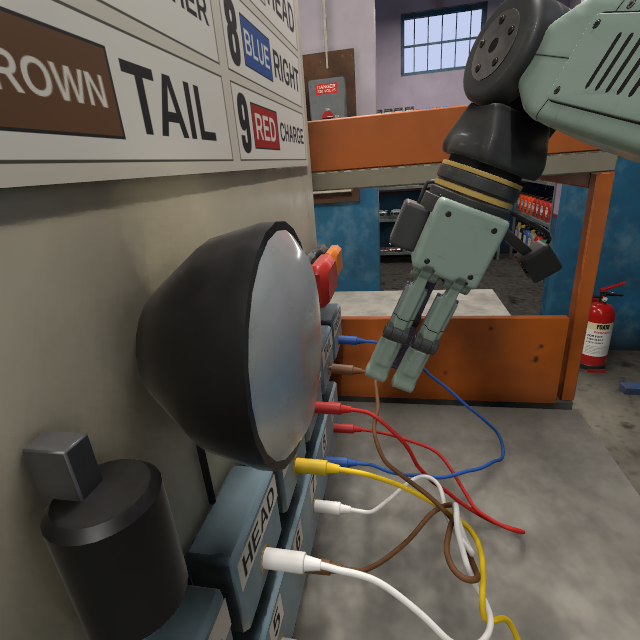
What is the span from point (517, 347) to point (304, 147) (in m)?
0.41

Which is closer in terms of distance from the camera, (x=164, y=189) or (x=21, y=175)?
(x=21, y=175)

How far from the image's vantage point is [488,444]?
53.4cm

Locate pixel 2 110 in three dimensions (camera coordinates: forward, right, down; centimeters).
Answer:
(11.5, -9.2, -6.0)

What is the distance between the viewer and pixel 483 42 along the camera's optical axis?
0.900ft

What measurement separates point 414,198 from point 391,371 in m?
4.82

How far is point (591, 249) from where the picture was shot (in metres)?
0.53

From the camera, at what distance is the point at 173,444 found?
205mm

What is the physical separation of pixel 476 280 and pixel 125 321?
236 millimetres

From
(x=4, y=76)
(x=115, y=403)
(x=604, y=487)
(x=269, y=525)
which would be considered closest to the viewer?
(x=4, y=76)

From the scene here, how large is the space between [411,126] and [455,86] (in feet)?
16.03

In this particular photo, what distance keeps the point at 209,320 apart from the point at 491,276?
14.699 ft

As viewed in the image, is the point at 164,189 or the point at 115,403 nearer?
the point at 115,403

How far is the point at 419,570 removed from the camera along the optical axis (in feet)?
1.24

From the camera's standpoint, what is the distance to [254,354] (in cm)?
14.2

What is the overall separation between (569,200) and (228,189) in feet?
8.32

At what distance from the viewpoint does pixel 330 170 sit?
55.0 cm

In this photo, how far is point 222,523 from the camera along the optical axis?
22.9 centimetres

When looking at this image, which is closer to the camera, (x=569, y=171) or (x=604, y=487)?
(x=604, y=487)

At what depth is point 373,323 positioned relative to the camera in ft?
2.01

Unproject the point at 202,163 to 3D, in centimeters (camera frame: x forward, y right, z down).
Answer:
(23.2, -6.8, -9.1)

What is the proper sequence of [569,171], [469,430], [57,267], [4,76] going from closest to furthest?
1. [4,76]
2. [57,267]
3. [569,171]
4. [469,430]

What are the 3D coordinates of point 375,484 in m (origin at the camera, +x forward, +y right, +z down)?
(0.483, 0.067, 0.199)
